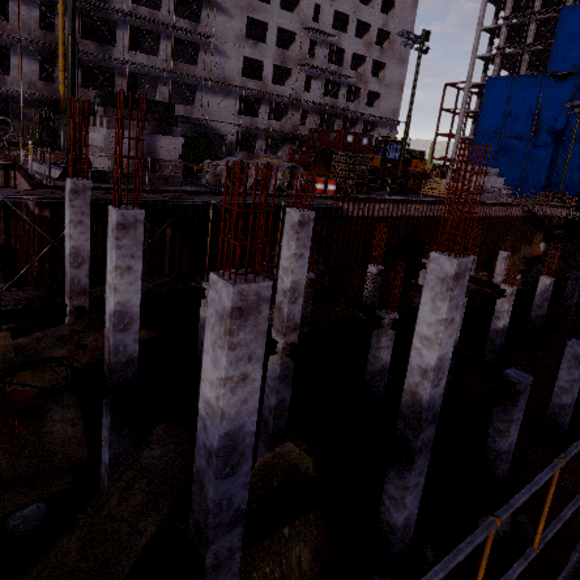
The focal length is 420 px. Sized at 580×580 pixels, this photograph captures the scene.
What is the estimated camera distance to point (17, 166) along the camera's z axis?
69.1ft

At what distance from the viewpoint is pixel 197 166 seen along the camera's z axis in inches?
1477

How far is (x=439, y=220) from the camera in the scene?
32.9 m

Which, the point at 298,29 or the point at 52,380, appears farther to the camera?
the point at 298,29

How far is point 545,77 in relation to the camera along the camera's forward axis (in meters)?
51.2

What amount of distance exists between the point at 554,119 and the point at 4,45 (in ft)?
197

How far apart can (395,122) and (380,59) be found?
30.5 ft

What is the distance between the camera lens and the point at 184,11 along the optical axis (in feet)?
138

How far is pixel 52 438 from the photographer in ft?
27.0

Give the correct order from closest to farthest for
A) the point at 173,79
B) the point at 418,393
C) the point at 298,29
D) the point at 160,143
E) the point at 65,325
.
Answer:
the point at 418,393 < the point at 65,325 < the point at 160,143 < the point at 173,79 < the point at 298,29

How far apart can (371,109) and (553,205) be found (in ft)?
86.0

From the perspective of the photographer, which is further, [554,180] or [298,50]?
[554,180]

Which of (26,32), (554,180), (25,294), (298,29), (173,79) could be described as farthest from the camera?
(554,180)

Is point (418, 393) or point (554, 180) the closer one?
point (418, 393)

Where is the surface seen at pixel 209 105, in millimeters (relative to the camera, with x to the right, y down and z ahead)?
(-8531, -19766, 42261)

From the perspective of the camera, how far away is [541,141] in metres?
52.5

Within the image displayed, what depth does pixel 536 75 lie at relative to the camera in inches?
2050

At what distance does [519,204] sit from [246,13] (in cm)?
3425

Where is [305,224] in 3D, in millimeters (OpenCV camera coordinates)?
(441, -1993, 12070)

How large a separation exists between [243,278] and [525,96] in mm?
63611

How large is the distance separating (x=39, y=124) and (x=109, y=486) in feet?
123

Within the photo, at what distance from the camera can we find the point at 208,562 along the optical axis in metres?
6.55

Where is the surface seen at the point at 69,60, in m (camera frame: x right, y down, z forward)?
(-8.62, -9.02, 15.38)
